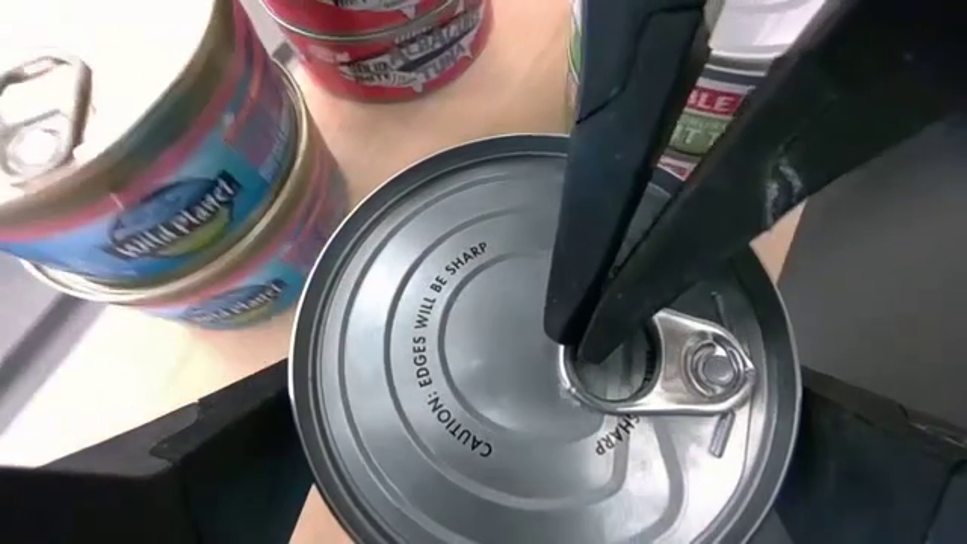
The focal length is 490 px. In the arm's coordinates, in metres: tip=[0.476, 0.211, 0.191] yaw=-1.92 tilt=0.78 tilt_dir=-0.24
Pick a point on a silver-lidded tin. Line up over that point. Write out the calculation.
Silver-lidded tin: at (461, 455)
Spot straight below the gripper: (533, 362)
Offset right in the image ~ -0.011 m
Offset up in the image ~ -0.022 m
Image right, in the arm's axes = (cos(yaw), sin(yaw)) = (cos(-1.92), sin(-1.92)) = (-0.342, -0.940)
Image up, in the arm's axes = (-sin(yaw), cos(yaw)) = (0.940, -0.342)
Move = offset right * image right + offset up * image up = -0.011 * (-0.342, -0.940) + (-0.022) * (0.940, -0.342) = (-0.017, 0.018) m
Target = tip + move = (0.476, 0.211) + (-0.017, 0.018) = (0.459, 0.229) m
Distance to move = sqrt((-0.017)**2 + 0.018**2) = 0.025 m
Lined up already (within 0.02 m)? 0.025 >= 0.02, so no
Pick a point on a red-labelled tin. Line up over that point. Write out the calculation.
Red-labelled tin: at (384, 67)
Spot straight below the gripper: (533, 362)
Offset right in the image ~ -0.049 m
Offset up in the image ~ 0.108 m
Image right, in the arm's axes = (cos(yaw), sin(yaw)) = (cos(-1.92), sin(-1.92)) = (-0.342, -0.940)
Image up, in the arm's axes = (-sin(yaw), cos(yaw)) = (0.940, -0.342)
Move = offset right * image right + offset up * image up = -0.049 * (-0.342, -0.940) + 0.108 * (0.940, -0.342) = (0.118, 0.009) m
Target = tip + move = (0.476, 0.211) + (0.118, 0.009) = (0.594, 0.220) m
Distance to move = sqrt(0.118**2 + 0.009**2) = 0.118 m
Lined up already (within 0.02 m)? 0.118 >= 0.02, so no
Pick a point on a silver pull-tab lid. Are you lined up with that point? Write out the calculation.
Silver pull-tab lid: at (46, 85)
Spot straight below the gripper: (533, 362)
Offset right in the image ~ -0.090 m
Offset up in the image ~ 0.043 m
Image right, in the arm's axes = (cos(yaw), sin(yaw)) = (cos(-1.92), sin(-1.92)) = (-0.342, -0.940)
Image up, in the arm's axes = (-sin(yaw), cos(yaw)) = (0.940, -0.342)
Move = offset right * image right + offset up * image up = -0.090 * (-0.342, -0.940) + 0.043 * (0.940, -0.342) = (0.071, 0.070) m
Target = tip + move = (0.476, 0.211) + (0.071, 0.070) = (0.547, 0.281) m
Distance to move = sqrt(0.071**2 + 0.070**2) = 0.100 m
Lined up (within 0.02 m)? 0.100 >= 0.02, so no
